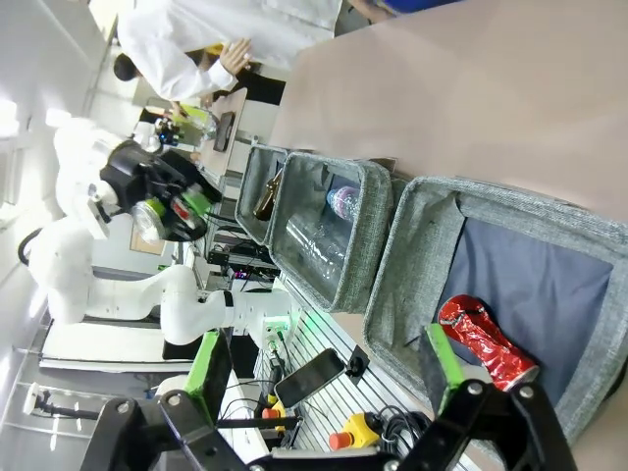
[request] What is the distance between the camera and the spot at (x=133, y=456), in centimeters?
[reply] approx. 7.9 cm
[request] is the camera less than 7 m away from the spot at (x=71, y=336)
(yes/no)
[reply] yes
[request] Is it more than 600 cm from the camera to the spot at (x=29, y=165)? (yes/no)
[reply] no
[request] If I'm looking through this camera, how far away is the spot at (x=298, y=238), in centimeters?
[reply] approx. 73.5 cm
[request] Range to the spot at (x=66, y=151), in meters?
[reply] approx. 0.481 m
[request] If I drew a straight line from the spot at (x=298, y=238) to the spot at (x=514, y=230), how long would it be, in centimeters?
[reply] approx. 46.3 cm
